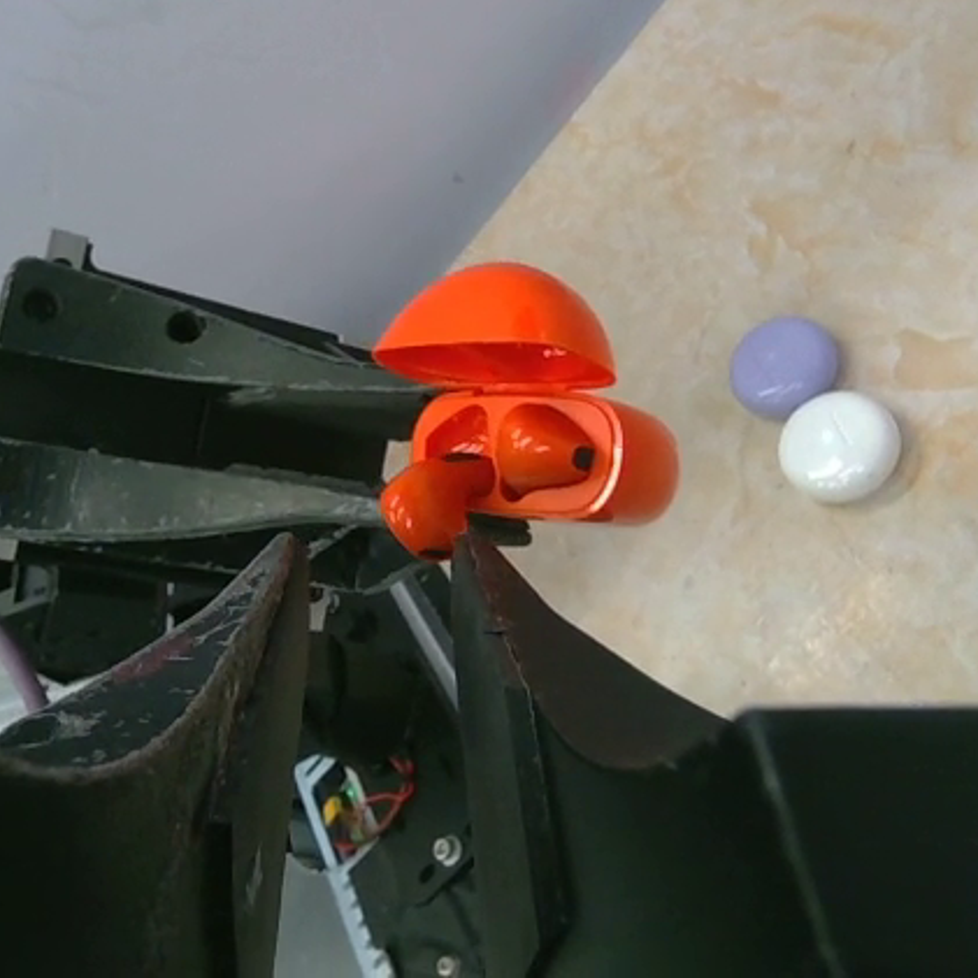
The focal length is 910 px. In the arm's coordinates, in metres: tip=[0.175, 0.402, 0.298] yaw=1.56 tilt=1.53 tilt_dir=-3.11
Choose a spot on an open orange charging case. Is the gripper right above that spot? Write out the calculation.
Open orange charging case: at (607, 472)
Where the gripper would land: (406, 562)
Offset right in the image ≈ 0.037 m
Offset up in the image ≈ 0.002 m
Image right, in the arm's axes = (cos(yaw), sin(yaw)) = (cos(1.56), sin(1.56)) = (0.011, 1.000)
Image up, in the arm's axes = (-sin(yaw), cos(yaw)) = (-1.000, 0.011)
Move = offset right · image right + offset up · image up = 0.037 · (0.011, 1.000) + 0.002 · (-1.000, 0.011) = (-0.002, 0.037) m
New position = tip + move = (0.175, 0.402) + (-0.002, 0.037) = (0.173, 0.439) m
Length of the move = √((-0.002)² + 0.037²) = 0.037 m
Lined up (within 0.02 m)? 0.037 ≥ 0.02, so no
